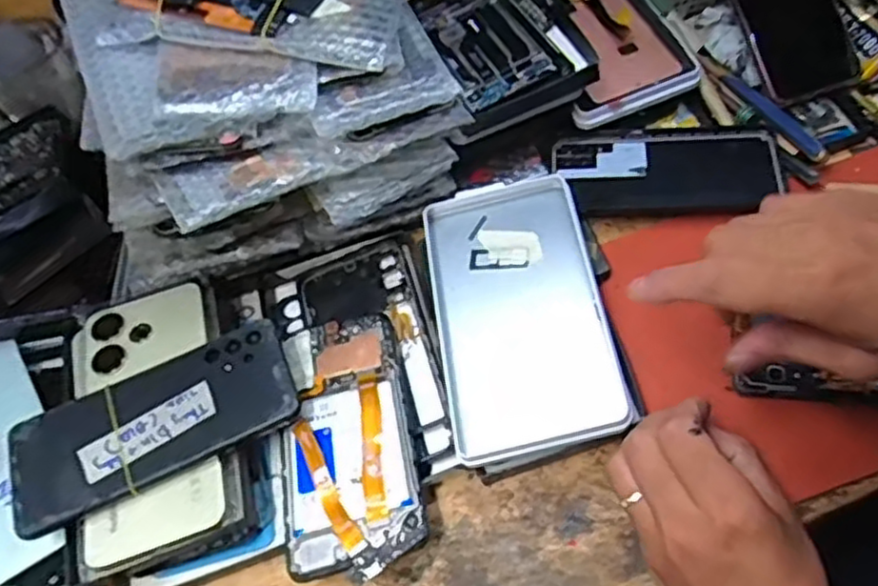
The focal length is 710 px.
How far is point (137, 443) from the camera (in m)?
0.409
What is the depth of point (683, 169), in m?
0.507
